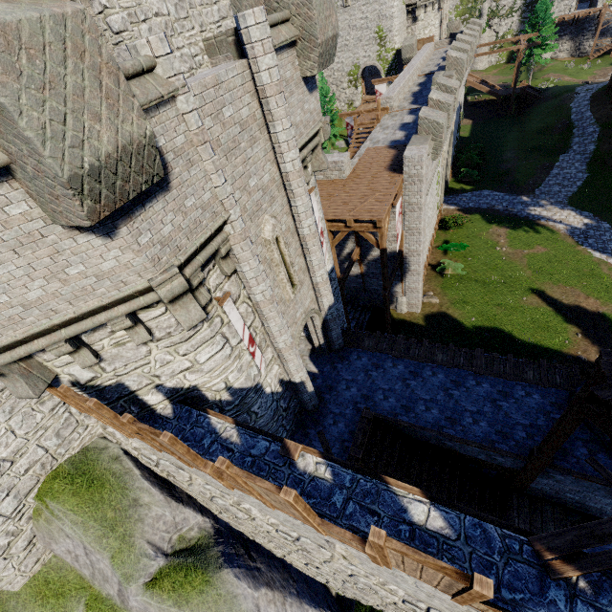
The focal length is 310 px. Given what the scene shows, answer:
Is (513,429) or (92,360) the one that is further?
(513,429)

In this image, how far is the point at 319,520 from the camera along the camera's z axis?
14.3 feet

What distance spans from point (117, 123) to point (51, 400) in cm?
751

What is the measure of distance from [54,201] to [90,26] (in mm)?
1874

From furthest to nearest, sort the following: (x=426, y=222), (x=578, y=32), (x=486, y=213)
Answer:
(x=578, y=32)
(x=486, y=213)
(x=426, y=222)

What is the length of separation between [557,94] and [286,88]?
1935 inches

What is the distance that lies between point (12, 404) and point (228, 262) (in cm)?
602

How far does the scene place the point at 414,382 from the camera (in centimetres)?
1177

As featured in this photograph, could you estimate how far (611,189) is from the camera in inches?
1018

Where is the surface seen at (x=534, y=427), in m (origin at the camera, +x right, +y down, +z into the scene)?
(7.26, 3.88, 9.74)

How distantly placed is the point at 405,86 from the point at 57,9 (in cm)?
2915

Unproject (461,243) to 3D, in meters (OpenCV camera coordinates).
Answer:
(12.54, -5.05, 24.69)

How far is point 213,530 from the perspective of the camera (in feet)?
31.1

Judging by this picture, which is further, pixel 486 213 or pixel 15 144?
pixel 486 213

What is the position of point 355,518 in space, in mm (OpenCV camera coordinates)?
(803, 3468, 4988)

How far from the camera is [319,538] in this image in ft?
22.4

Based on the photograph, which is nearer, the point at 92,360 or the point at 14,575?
the point at 92,360

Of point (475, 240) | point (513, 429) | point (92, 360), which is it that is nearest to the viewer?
point (92, 360)

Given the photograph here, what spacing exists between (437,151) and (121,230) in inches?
650

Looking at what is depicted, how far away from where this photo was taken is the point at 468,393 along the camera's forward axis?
11.0 m

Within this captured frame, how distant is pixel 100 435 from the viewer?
9.05 meters

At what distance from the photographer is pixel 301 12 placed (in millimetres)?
6973

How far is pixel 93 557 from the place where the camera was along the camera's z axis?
307 inches
